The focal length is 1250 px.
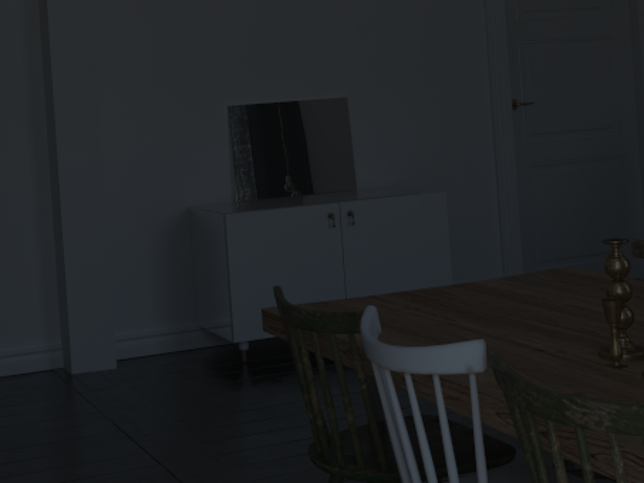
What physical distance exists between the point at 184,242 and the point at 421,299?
3.10 metres

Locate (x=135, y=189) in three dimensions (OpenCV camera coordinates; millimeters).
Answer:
(-949, -262, 6358)

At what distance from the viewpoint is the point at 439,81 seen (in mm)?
7037

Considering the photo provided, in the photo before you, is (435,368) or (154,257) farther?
(154,257)

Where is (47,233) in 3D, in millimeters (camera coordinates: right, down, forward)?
(-1363, -36, 6192)

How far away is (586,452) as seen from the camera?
2063mm

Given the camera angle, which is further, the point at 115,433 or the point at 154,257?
the point at 154,257

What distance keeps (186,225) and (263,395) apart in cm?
130

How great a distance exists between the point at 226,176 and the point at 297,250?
26.5 inches

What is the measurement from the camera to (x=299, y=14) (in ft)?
21.8

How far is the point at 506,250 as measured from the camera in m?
7.27

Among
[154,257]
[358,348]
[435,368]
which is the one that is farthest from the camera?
[154,257]

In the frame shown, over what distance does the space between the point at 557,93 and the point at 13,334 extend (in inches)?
135

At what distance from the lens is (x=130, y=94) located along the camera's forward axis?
6299mm

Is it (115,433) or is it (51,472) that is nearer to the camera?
(51,472)

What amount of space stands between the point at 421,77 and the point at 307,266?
1452 mm

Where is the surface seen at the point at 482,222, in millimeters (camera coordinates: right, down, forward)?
(906, -116, 7223)

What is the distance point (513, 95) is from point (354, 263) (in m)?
1.69

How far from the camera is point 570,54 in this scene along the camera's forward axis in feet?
24.4

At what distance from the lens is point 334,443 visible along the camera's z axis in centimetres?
299

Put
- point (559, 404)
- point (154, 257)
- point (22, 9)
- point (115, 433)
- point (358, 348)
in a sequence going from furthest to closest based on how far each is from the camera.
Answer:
point (154, 257) > point (22, 9) > point (115, 433) > point (358, 348) > point (559, 404)

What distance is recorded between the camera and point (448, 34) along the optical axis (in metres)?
7.03

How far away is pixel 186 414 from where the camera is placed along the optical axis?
17.3ft
